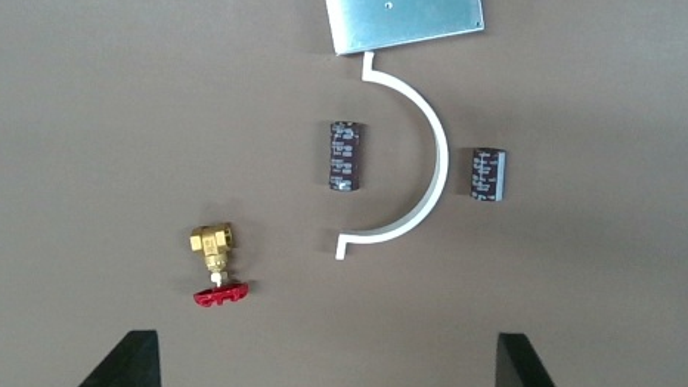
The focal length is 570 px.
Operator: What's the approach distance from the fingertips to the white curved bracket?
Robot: 378mm
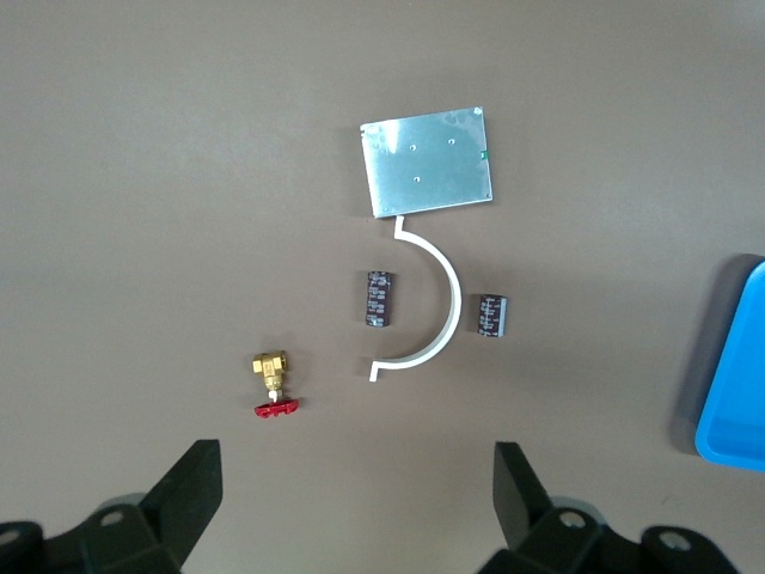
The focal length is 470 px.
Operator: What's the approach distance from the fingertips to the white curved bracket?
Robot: 382mm
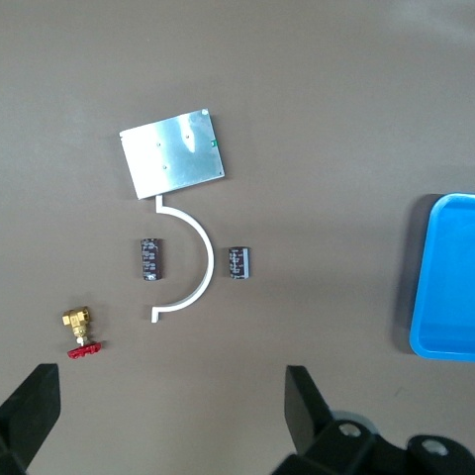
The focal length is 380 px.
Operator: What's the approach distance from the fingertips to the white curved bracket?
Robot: 419mm
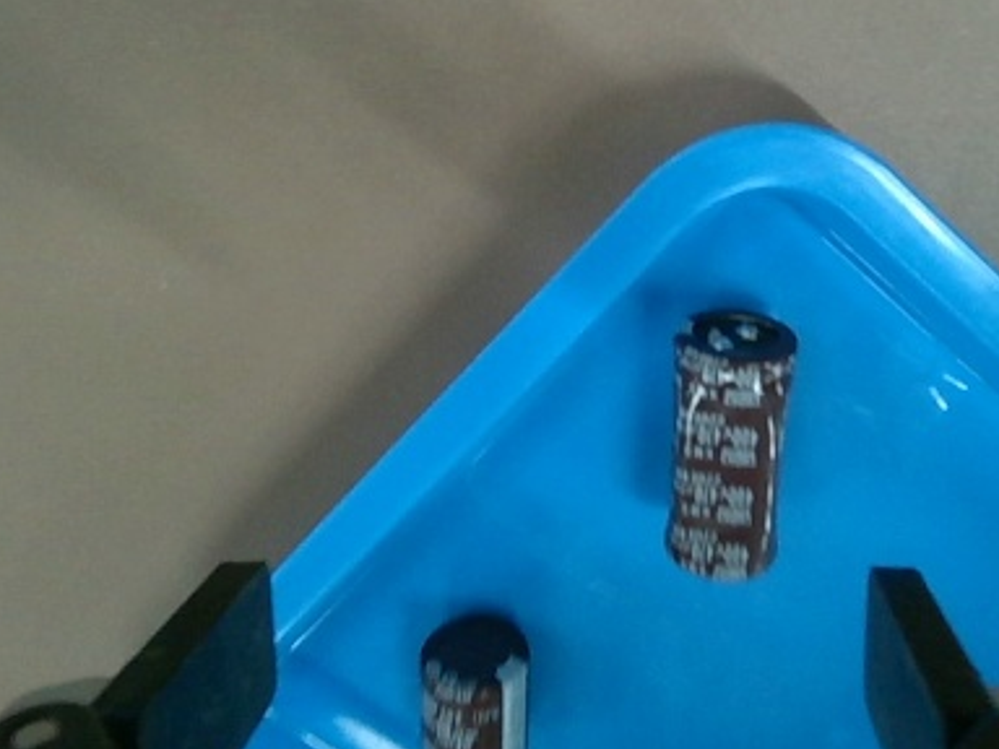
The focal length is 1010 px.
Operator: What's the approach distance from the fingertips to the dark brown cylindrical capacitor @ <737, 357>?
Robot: 69mm
